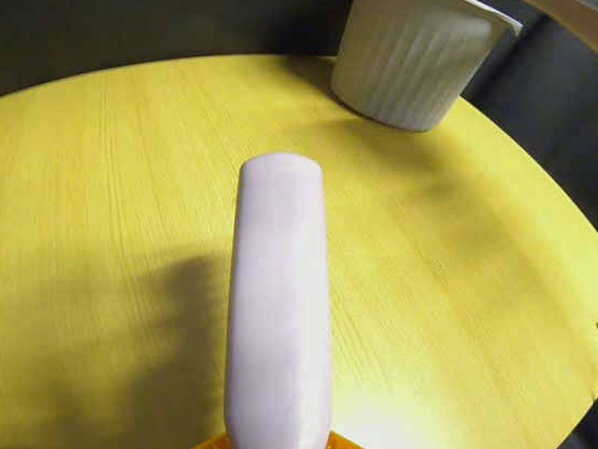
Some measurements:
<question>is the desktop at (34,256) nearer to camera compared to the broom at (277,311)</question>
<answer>No.</answer>
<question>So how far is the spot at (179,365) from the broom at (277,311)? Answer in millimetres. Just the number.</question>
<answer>126</answer>
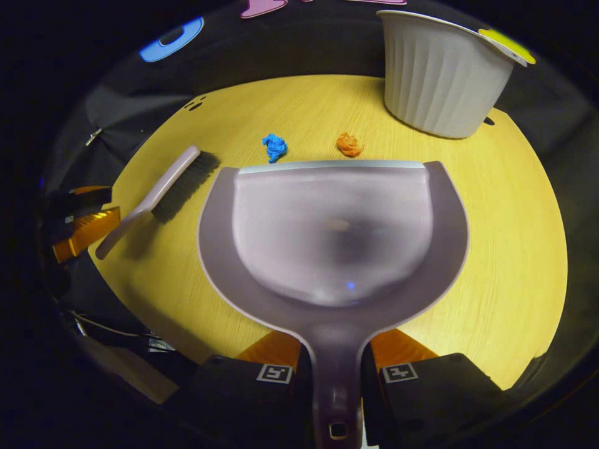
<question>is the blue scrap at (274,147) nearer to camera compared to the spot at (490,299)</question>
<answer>No.</answer>
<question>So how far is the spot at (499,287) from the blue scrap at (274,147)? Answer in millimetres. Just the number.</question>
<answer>337</answer>
